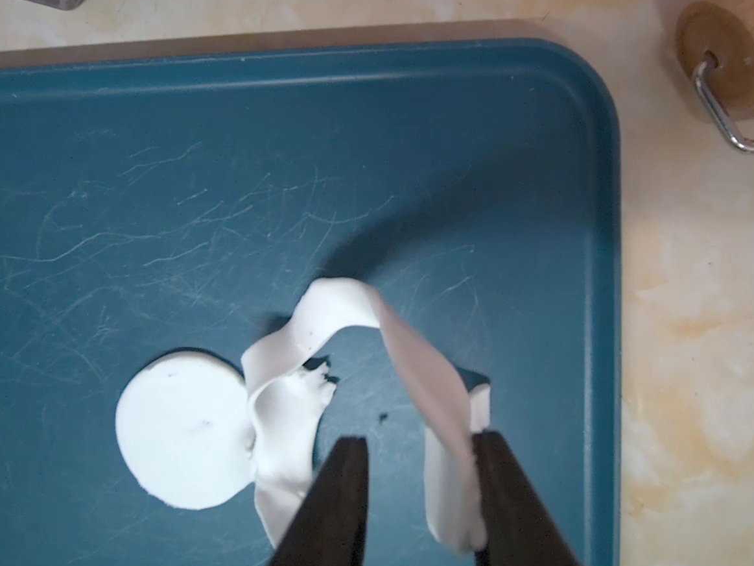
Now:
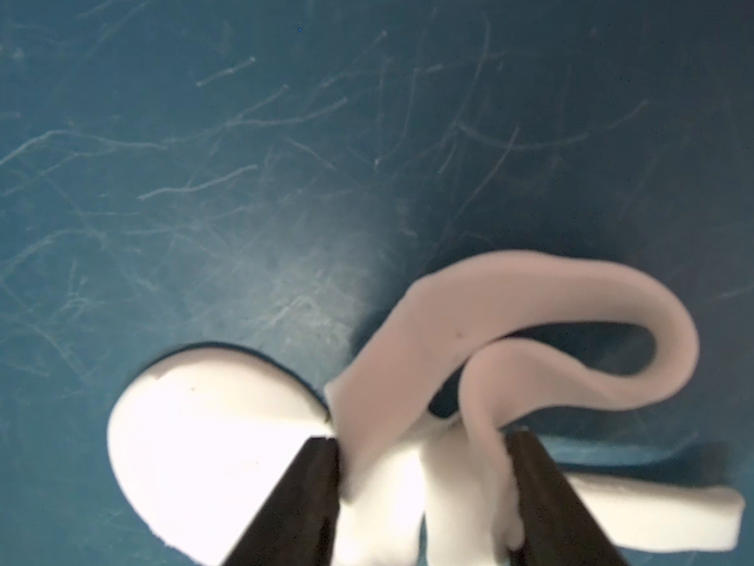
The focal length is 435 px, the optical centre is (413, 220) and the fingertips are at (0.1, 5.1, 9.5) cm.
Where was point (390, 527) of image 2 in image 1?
[287, 449]
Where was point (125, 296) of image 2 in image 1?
[132, 324]
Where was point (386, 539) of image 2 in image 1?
[285, 457]
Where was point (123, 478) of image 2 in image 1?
[124, 449]
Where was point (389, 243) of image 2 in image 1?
[277, 277]
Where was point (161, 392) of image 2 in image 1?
[151, 379]
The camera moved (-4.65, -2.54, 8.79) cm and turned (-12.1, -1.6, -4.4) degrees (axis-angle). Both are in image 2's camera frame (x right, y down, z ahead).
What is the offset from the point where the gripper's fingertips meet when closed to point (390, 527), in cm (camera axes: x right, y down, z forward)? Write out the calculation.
Match in image 1: (287, 449)
Lens distortion: small
Without the rotation = (287, 449) rotated by (12.1, 1.6, 4.4) degrees = (297, 332)
Disparity in y = 332 - 527 = -195 px
Pixels from centre = 332 - 220 = 112 px
Depth = (focal length * move down - pixels from centre * move ahead) / disparity = (435 * (-2.54) - 112 * 8.79) / (-195) = (-1104.9 - 984.48) / (-195) = -2089.38 / (-195) = 10.7 cm
Right of the camera: about -0.6 cm
Down from the camera: about 7.0 cm
From the fingertips = (right, down, depth) - fingertips = (-0.6, 7.0, 10.7) - (0.1, 5.1, 9.5) = (-0.7, 1.9, 1.2) cm
Between the fingers? no
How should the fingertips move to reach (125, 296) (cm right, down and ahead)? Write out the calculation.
Match in image 1: (132, 324)
Lens distortion: small
Without the rotation = (132, 324) rotated by (12.1, 1.6, 4.4) degrees = (151, 209)
Disparity in y = 209 - 296 = -87 px
Pixels from centre = 209 - 220 = -11 px
Depth = (focal length * move down - pixels from centre * move ahead) / disparity = (435 * (-2.54) - (-11) * 8.79) / (-87) = (-1104.9 - (-96.69)) / (-87) = -1008.21 / (-87) = 11.6 cm
Right of the camera = (x - centre x) * depth / focal length = (125 - 413) * 11.6 / 435 = -7.7 cm
Down from the camera = (y - centre y) * depth / focal length = (296 - 220) * 11.6 / 435 = 2.0 cm
From the fingertips = (right, down, depth) - fingertips = (-7.7, 2.0, 11.6) - (0.1, 5.1, 9.5) = (-7.8, -3.1, 2.1) cm
Between the fingers? no
